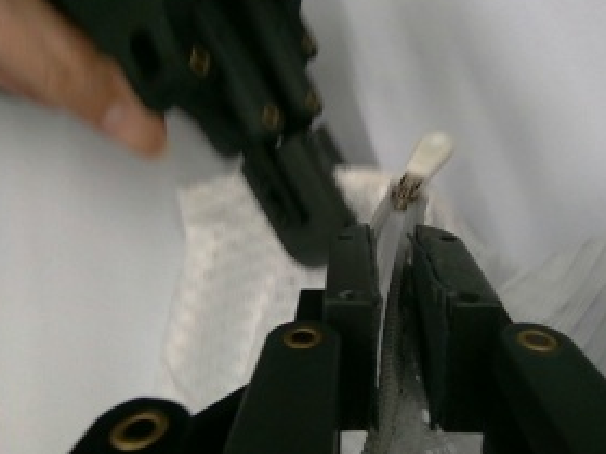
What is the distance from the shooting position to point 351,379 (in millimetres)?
71

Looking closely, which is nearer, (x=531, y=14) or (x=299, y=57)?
(x=299, y=57)

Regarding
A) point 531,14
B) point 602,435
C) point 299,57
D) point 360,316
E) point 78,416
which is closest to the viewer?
point 602,435

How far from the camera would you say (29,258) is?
19.0cm

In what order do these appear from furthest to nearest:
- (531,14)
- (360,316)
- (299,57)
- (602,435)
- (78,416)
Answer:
(531,14) > (78,416) > (299,57) > (360,316) > (602,435)

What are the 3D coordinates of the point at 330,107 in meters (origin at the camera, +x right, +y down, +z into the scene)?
(0.011, -0.049, 0.191)

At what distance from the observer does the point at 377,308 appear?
0.240 feet

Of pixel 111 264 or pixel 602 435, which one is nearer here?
pixel 602 435

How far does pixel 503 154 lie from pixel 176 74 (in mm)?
122

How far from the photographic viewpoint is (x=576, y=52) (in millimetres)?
181

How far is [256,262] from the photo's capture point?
174mm

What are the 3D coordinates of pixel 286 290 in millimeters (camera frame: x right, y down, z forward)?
(-5, 22, 167)

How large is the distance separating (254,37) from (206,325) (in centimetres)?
9.7

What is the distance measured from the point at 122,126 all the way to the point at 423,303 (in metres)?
0.095

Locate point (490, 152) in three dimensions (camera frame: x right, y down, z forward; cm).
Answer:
(7.2, -2.9, 17.4)

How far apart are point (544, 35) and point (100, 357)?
21.3 cm

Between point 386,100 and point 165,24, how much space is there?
0.344 ft

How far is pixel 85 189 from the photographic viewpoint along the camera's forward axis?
19.6 cm

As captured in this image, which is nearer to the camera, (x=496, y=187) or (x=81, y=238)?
(x=496, y=187)

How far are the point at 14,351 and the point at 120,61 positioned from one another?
0.123m

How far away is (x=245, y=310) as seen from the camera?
0.561 feet

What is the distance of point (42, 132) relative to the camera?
207mm

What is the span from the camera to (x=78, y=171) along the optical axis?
7.84 inches
